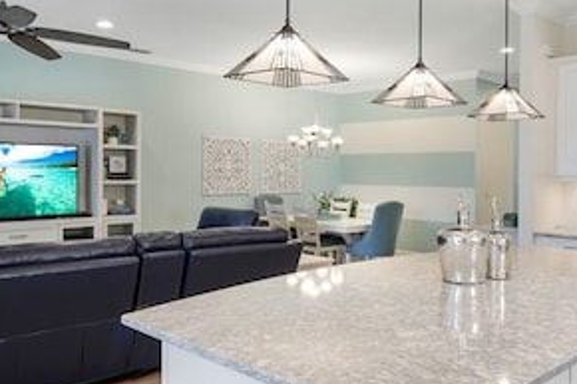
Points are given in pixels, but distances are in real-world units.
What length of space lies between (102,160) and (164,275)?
3.38m

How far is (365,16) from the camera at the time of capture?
17.0 ft

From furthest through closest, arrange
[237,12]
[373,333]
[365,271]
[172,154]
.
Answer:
[172,154] > [237,12] > [365,271] > [373,333]

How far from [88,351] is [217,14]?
3149 mm

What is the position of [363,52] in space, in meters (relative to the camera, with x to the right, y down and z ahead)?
(0.90, -1.65, 6.65)

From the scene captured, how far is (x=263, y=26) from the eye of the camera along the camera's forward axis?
563 cm

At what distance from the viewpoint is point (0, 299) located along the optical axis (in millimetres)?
3072

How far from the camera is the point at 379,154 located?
9.11 m

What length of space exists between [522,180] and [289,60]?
321 cm

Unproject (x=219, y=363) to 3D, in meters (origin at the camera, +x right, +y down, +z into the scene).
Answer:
(-0.17, 0.45, 1.53)

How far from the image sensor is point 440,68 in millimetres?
7573

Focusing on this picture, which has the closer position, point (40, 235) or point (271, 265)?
point (271, 265)

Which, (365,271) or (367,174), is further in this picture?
(367,174)

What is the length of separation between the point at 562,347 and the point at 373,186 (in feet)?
25.4

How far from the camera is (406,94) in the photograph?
9.13ft

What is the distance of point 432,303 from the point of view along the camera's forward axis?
2.06 m

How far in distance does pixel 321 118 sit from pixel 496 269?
22.9 ft

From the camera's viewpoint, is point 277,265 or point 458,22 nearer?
point 277,265

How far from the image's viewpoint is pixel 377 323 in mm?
1801

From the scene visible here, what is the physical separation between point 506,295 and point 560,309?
24cm

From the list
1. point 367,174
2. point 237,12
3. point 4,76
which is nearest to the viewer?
point 237,12

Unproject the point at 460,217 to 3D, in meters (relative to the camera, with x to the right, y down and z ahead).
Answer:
(0.76, 0.11, 2.46)

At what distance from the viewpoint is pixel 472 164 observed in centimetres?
802
